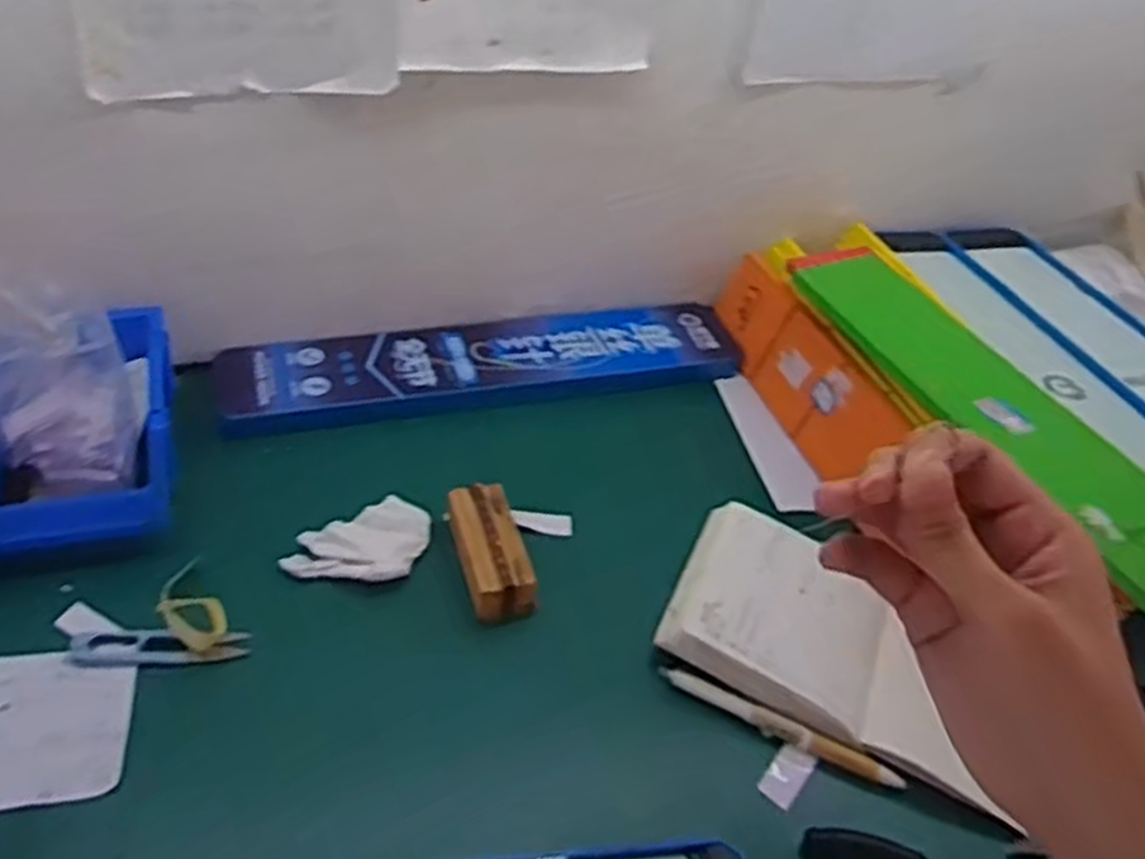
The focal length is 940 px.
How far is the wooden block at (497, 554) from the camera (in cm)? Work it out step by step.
Edges: (473, 483), (512, 619)
Physical span ≈ 9.5 cm
Span in the image = √((512 - 473)² + (619 - 483)²) = 141 px
Distance from the camera = focal length · physical span / span in the image = 940 · 9.5 / 141 = 63.3 cm
